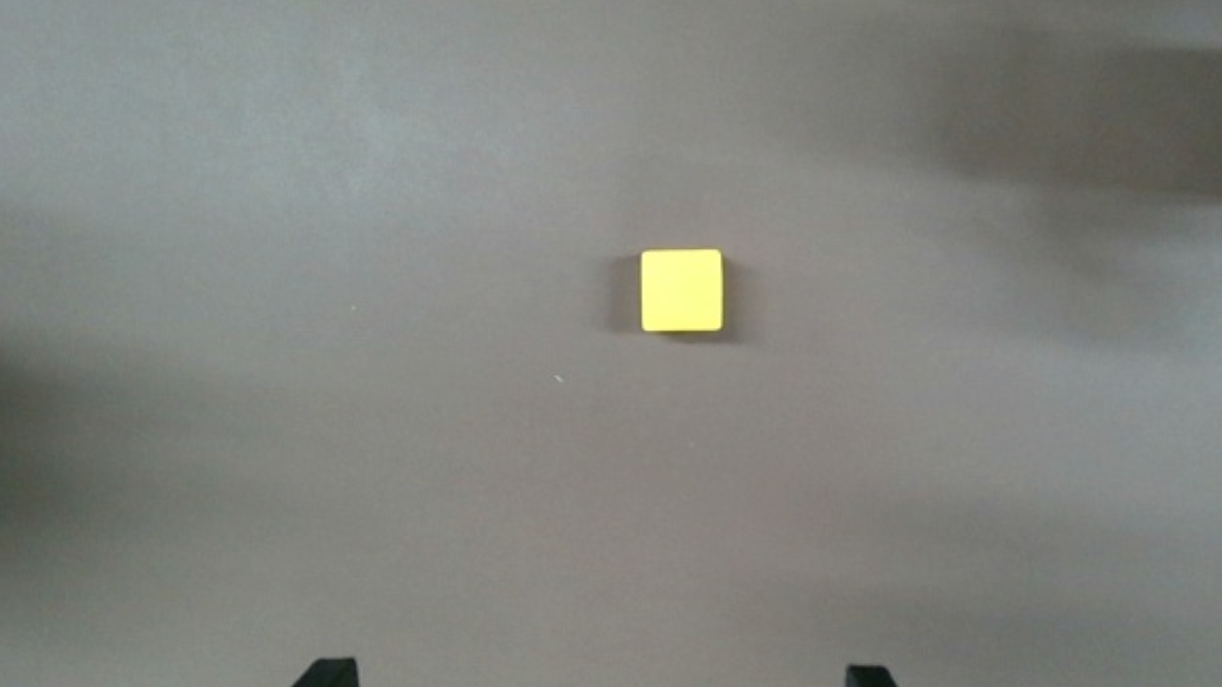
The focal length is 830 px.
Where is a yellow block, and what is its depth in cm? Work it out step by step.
Pixel: (681, 280)
Endpoints: (640, 291), (721, 291)
Size in the image = 721 - 640 = 81 px
True size: about 5.0 cm
Distance from the camera = focal length * true size / size in the image = 830 * 5.0 / 81 = 51.2 cm
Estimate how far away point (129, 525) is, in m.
0.594
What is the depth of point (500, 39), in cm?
54.4
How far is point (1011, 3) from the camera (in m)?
0.529
